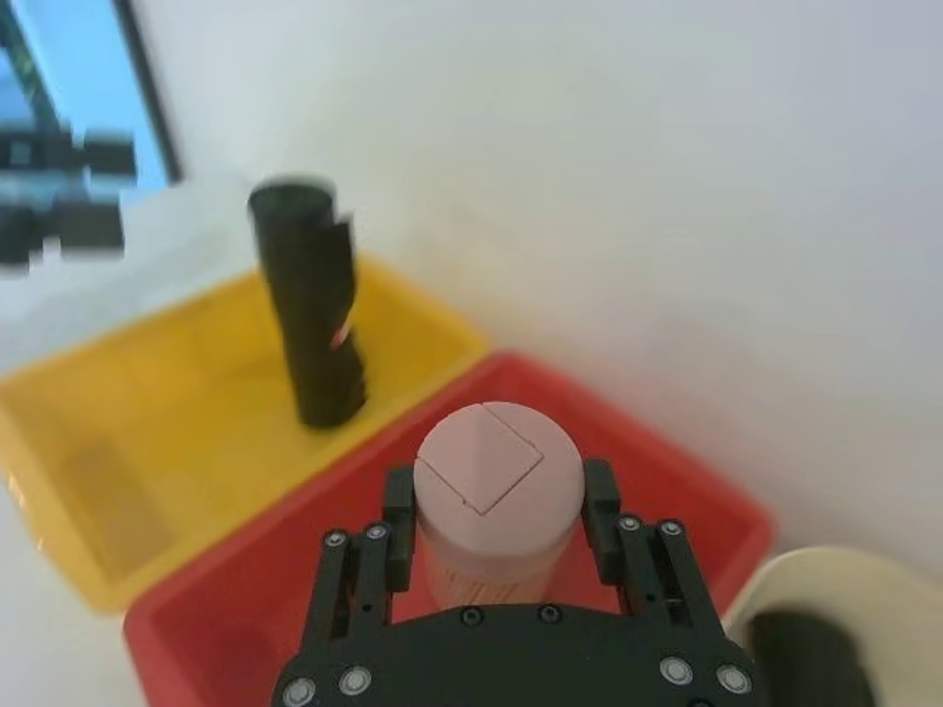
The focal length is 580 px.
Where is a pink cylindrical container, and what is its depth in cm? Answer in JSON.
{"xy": [498, 470], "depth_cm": 16.0}
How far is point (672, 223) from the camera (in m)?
0.33
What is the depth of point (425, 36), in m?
0.39
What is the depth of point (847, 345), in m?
0.29
